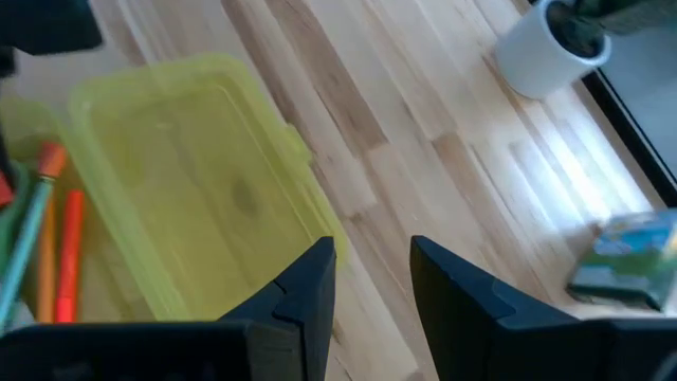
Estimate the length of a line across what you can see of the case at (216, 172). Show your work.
Real size ~ 17.3 cm
Edge pixels: (104, 221), (300, 136)
Size in pixels = sqrt((300 - 104)**2 + (221 - 136)**2) = 214 px
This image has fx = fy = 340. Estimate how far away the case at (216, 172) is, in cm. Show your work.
Depth = focal length * real size / size in pixels = 340 * 17.3 / 214 = 27.5 cm
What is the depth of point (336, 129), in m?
0.34
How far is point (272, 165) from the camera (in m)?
0.31
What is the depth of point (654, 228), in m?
0.35
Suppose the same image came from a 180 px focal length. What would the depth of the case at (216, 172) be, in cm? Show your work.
Depth = focal length * real size / size in pixels = 180 * 17.3 / 214 = 14.6 cm
